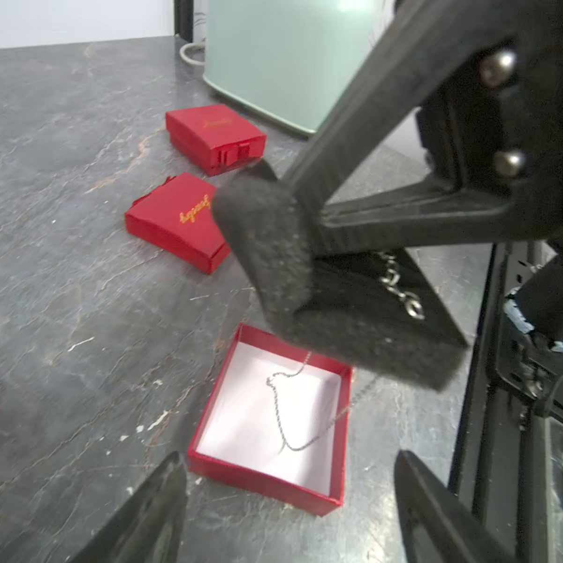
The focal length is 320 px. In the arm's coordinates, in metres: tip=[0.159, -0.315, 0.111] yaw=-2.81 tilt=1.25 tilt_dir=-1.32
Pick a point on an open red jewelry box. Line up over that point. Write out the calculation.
Open red jewelry box: at (265, 482)
Where the gripper would land: (243, 528)
Error right in the picture ≈ 0.007 m
Error up in the picture ≈ 0.015 m
Picture right, in the arm's axes = (cos(yaw), sin(yaw)) = (cos(-2.81), sin(-2.81)) = (-0.946, -0.326)
Picture up, in the arm's axes = (-sin(yaw), cos(yaw)) = (0.326, -0.946)
Move = error right × picture right + error up × picture up = 0.007 × (-0.946, -0.326) + 0.015 × (0.326, -0.946) = (-0.002, -0.016) m
Goal = tip + move = (0.159, -0.315) + (-0.002, -0.016) = (0.157, -0.331) m
Distance to move = √((-0.002)² + (-0.016)²) = 0.016 m
Lined up before moving (within 0.02 m)? 0.016 < 0.02, so yes
